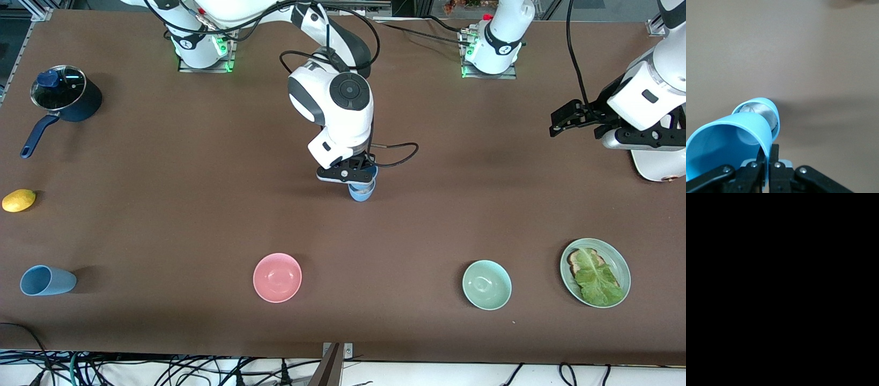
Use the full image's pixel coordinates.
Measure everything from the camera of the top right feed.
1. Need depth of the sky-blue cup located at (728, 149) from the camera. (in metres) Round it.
~0.19 m.
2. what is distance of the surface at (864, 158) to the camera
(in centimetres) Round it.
~36 cm.
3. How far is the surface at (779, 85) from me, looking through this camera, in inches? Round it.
~13 in.
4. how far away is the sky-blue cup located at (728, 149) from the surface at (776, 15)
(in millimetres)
~267 mm.
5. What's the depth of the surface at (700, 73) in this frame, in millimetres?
~332 mm.
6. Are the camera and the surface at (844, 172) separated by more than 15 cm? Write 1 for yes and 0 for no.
1
